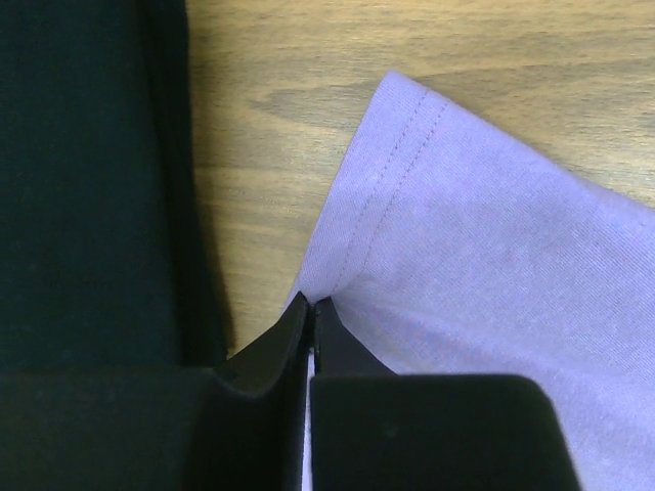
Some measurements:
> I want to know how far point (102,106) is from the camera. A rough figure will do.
Roughly 113mm
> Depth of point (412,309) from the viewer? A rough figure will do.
Roughly 141mm
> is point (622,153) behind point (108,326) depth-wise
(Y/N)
N
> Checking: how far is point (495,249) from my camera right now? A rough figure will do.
Roughly 128mm
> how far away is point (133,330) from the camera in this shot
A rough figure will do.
Roughly 138mm
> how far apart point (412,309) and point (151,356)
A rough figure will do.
Roughly 93mm
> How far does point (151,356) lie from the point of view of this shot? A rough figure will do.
Roughly 140mm
